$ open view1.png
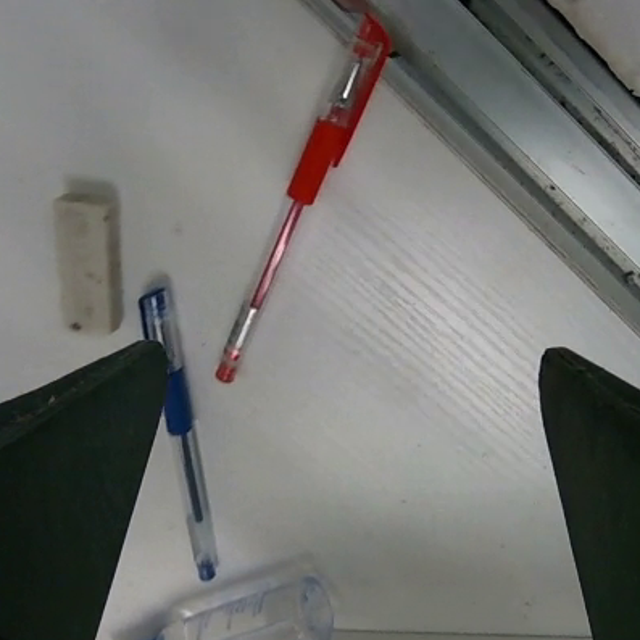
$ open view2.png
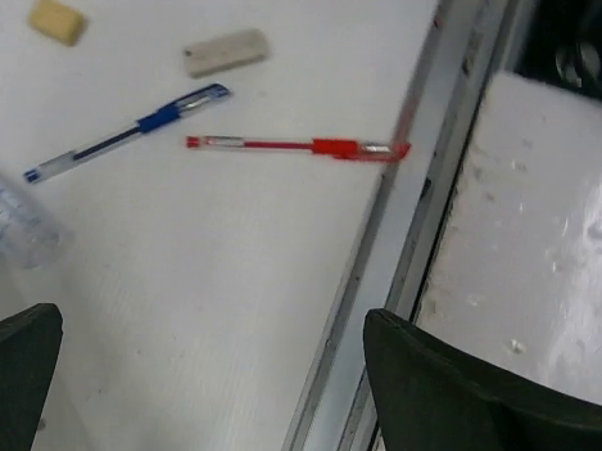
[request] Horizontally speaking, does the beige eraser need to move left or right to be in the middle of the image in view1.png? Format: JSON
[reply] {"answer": "right"}
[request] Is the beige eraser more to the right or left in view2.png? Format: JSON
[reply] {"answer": "left"}
